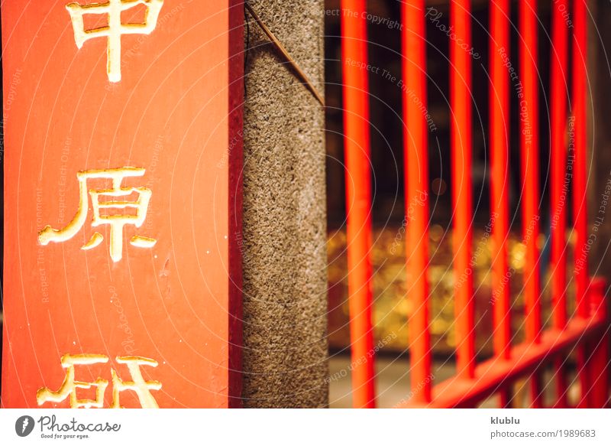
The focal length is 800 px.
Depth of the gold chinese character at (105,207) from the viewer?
About 855 mm from the camera.

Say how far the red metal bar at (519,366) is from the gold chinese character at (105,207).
roughly 604 mm

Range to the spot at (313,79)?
899 mm, roughly.

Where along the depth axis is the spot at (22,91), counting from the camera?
The spot at (22,91) sits about 904 mm away.

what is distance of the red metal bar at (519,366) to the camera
The red metal bar at (519,366) sits about 1102 mm away.

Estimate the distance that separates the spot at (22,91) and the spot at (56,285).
Roughly 223 mm.

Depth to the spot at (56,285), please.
I'd estimate 882 mm.

